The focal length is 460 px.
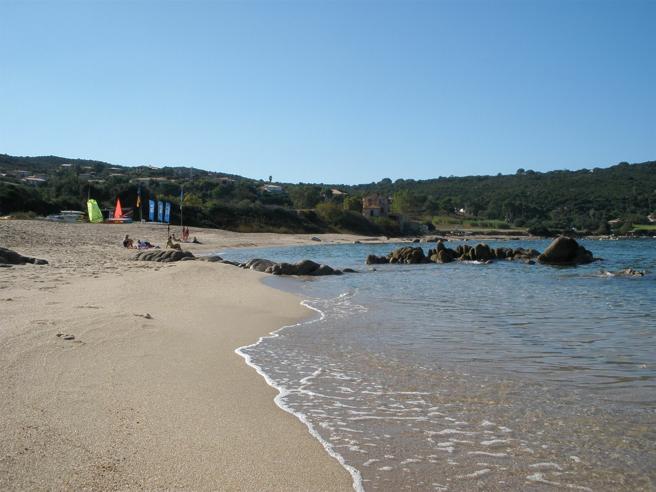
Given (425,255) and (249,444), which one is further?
(425,255)

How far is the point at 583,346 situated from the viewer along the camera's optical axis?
22.0ft

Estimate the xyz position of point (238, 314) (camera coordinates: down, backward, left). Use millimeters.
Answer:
(1331, -8969, 1755)

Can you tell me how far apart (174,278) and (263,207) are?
173ft

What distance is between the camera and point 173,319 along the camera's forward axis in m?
7.63

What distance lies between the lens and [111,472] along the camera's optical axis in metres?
2.72

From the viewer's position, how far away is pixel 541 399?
449 cm

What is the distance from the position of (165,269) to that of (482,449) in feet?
42.9

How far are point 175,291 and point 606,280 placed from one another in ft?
49.6

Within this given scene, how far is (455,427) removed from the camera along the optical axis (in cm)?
383

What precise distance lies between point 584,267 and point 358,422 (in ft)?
74.5

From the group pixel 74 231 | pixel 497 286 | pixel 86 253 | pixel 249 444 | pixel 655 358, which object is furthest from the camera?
pixel 74 231

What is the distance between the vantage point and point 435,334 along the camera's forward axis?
24.8 feet

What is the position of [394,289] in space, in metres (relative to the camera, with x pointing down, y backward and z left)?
(1.36, -14.42, -2.09)

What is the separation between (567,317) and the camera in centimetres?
925

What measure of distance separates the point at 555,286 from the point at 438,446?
44.0ft

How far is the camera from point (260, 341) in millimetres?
6934

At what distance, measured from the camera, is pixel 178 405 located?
3885mm

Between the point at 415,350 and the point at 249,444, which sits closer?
the point at 249,444

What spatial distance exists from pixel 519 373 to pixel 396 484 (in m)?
3.03

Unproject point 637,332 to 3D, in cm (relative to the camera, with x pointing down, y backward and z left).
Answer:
(146, -776, -524)

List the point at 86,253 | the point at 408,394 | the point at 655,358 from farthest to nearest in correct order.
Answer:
the point at 86,253
the point at 655,358
the point at 408,394
